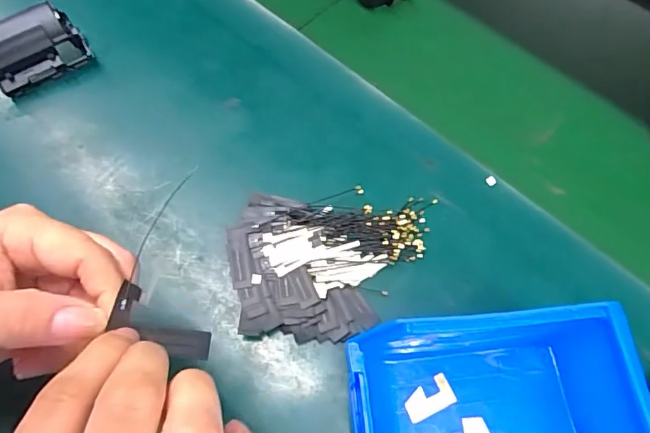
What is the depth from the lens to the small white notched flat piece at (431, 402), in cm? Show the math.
Edges: (405, 411), (450, 385)
Physical span parallel to the image plane ≈ 3.1 cm
Span in the image = √((450 - 405)² + (411 - 385)²) = 52 px
Focal length ≈ 480 px
Depth = focal length × physical span / span in the image = 480 × 3.1 / 52 = 28.6 cm
